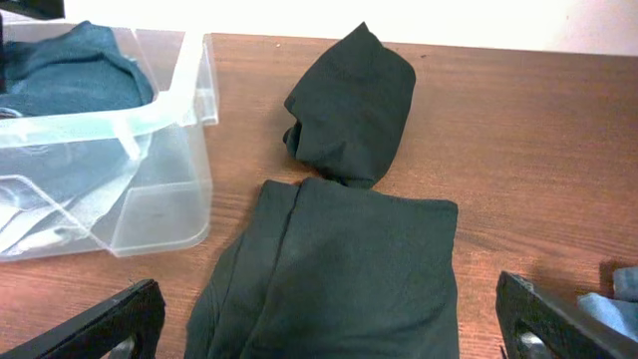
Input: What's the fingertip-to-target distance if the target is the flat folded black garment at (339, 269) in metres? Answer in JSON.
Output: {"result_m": 0.137}
